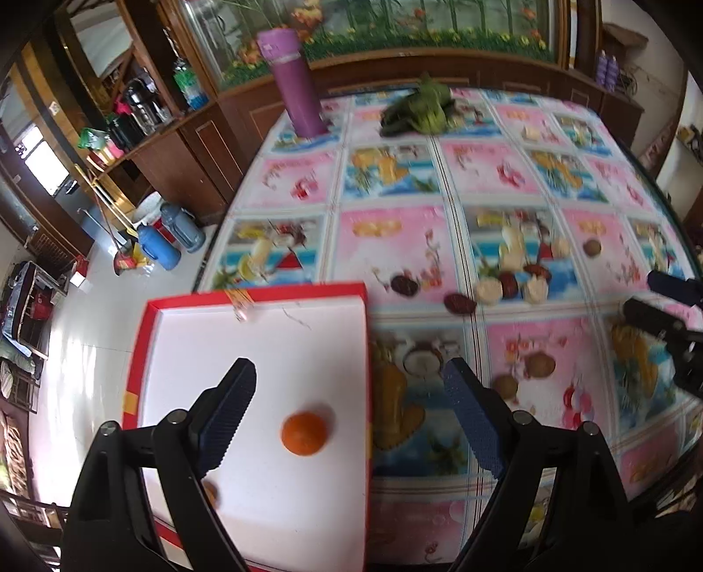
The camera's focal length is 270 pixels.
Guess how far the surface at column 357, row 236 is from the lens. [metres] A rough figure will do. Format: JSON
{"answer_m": 0.30}

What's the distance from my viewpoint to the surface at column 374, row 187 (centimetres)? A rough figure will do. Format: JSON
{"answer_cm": 33}

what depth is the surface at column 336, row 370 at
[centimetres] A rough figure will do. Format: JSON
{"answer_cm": 22}

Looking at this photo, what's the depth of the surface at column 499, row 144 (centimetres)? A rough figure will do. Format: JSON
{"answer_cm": 34}

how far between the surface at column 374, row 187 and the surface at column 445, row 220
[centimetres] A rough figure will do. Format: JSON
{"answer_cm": 10}

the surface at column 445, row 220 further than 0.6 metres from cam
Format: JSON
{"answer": false}

